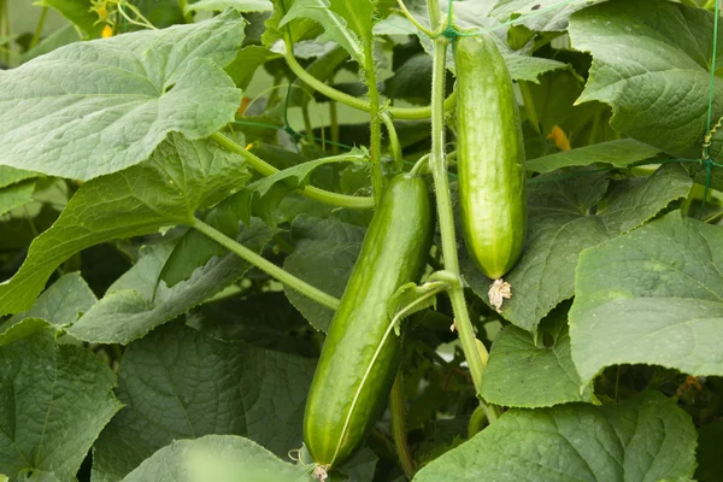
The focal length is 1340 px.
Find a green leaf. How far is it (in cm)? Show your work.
Location: (574, 234)
Edge pixels: (482, 297), (675, 164)
Size in the image = sqrt((675 - 482)^2 + (297 - 164)^2) = 234 px
True size ≈ 15.4 cm
Distance from the camera = focal length * true size / size in the image = 1340 * 15.4 / 234 = 88.2 cm
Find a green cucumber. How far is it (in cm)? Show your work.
Location: (366, 327)
Edge pixels: (323, 464), (415, 177)
Size in the image = sqrt((415 - 323)^2 + (464 - 177)^2) = 301 px
True size ≈ 19.2 cm
Distance from the camera = focal length * true size / size in the image = 1340 * 19.2 / 301 = 85.5 cm
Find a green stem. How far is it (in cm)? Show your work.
Location: (352, 99)
Edge pixels: (289, 68), (451, 109)
Size in the image = sqrt((451 - 289)^2 + (109 - 68)^2) = 167 px
True size ≈ 12.3 cm
Distance from the camera = focal length * true size / size in the image = 1340 * 12.3 / 167 = 98.7 cm
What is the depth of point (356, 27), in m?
0.902
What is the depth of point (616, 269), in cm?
80.3
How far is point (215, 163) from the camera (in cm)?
96.3
